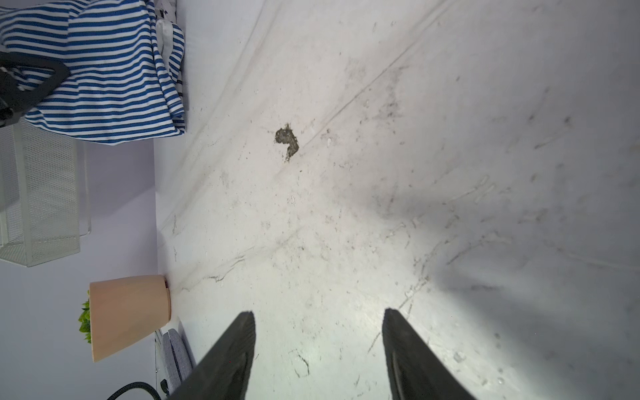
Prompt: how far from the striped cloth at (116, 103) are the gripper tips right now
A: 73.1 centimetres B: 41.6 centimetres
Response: B: 41.6 centimetres

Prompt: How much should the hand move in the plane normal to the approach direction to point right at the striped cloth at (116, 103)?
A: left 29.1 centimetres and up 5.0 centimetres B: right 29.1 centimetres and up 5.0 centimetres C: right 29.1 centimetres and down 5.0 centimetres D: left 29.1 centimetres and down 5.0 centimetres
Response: A: left 29.1 centimetres and up 5.0 centimetres

